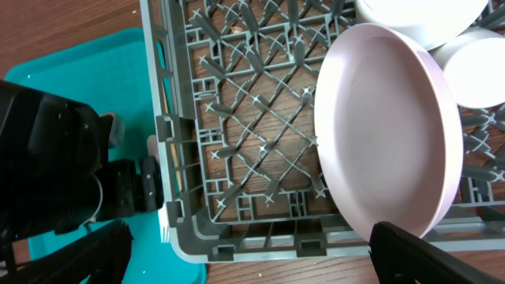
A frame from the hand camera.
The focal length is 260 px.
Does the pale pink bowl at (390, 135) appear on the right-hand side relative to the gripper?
yes
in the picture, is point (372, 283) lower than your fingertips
Yes.
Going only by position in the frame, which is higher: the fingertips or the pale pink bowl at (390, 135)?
The pale pink bowl at (390, 135).
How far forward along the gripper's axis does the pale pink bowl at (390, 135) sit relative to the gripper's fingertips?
Roughly 5.0 inches.
